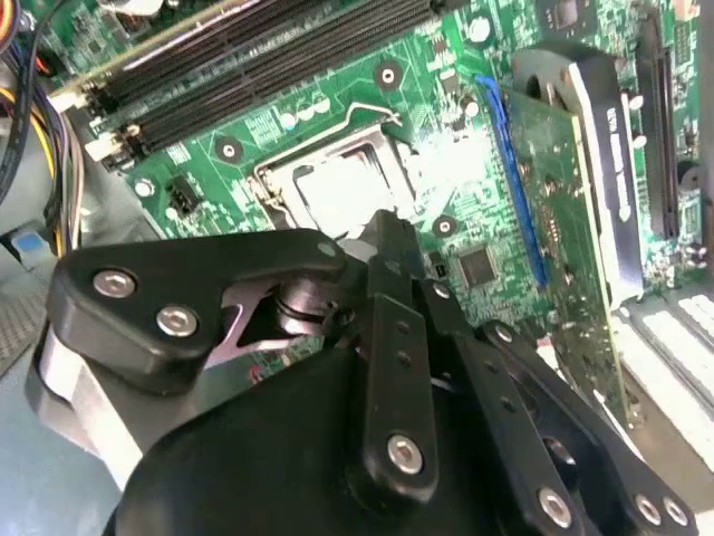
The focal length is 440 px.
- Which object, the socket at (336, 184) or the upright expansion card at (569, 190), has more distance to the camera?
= socket
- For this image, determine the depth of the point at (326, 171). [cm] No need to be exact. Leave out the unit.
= 20
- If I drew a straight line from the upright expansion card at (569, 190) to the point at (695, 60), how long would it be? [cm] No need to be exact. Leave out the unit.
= 10
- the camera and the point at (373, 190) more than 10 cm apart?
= yes
